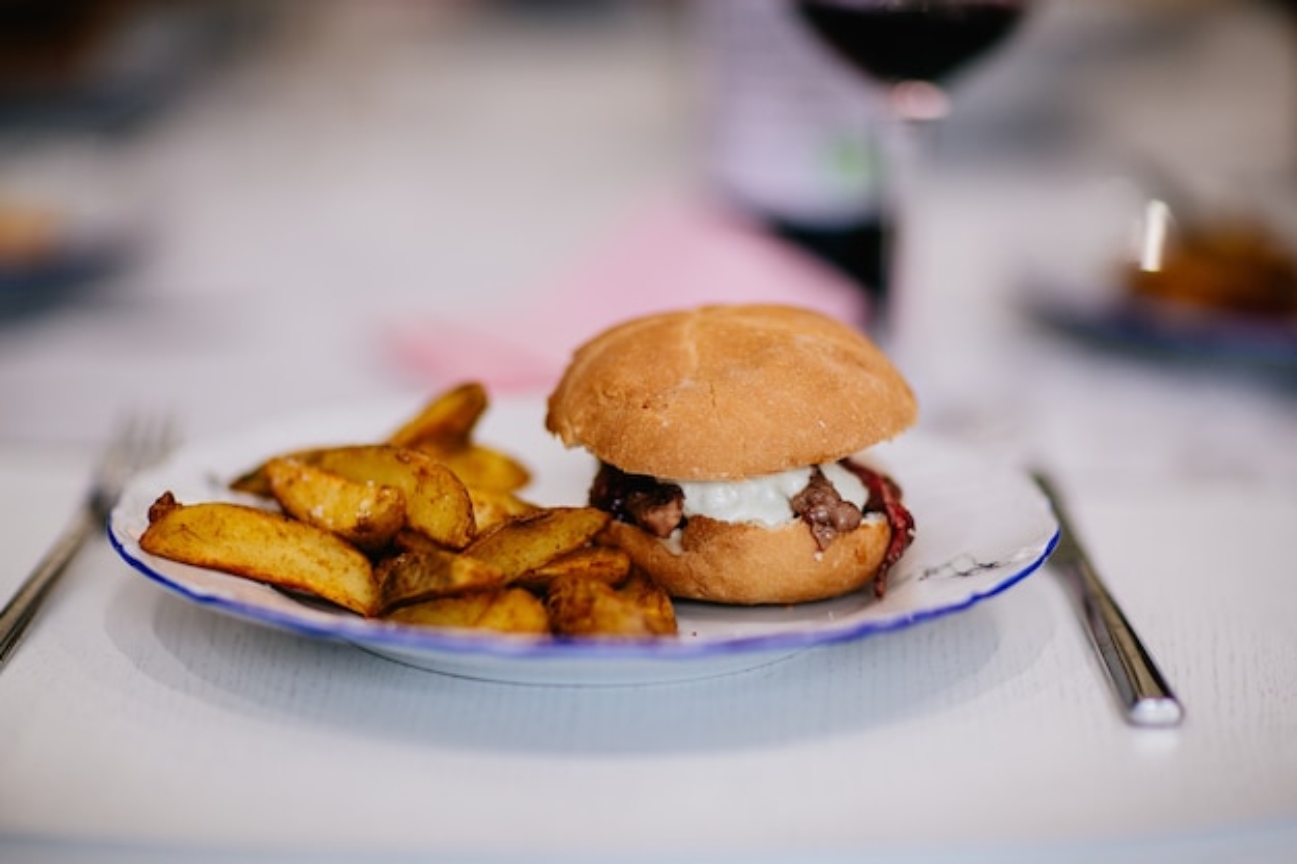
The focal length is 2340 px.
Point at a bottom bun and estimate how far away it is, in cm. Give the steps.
Location: (755, 560)
Opposite edges: (606, 541), (881, 562)
Apparent size = sqrt((881 - 606)**2 + (562 - 541)**2) = 276 px
True size ~ 7.4 cm
Depth = focal length * true size / apparent size = 2340 * 7.4 / 276 = 62.7 cm
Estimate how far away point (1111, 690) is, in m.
0.603
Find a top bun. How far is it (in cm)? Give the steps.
Location: (728, 392)
Opposite edges: (550, 400), (906, 388)
Apparent size = sqrt((906 - 550)**2 + (400 - 388)**2) = 356 px
True size ~ 9.6 cm
Depth = focal length * true size / apparent size = 2340 * 9.6 / 356 = 63.1 cm
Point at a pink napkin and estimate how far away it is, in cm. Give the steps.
Location: (622, 293)
Opposite edges: (398, 359), (833, 272)
Apparent size = sqrt((833 - 398)**2 + (359 - 272)**2) = 444 px
True size ~ 18.8 cm
Depth = focal length * true size / apparent size = 2340 * 18.8 / 444 = 99.1 cm
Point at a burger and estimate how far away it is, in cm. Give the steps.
Location: (740, 450)
Opposite edges: (566, 371), (910, 529)
Apparent size = sqrt((910 - 566)**2 + (529 - 371)**2) = 379 px
True size ~ 10.2 cm
Depth = focal length * true size / apparent size = 2340 * 10.2 / 379 = 63.0 cm
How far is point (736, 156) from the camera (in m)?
1.136
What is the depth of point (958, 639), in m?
0.635
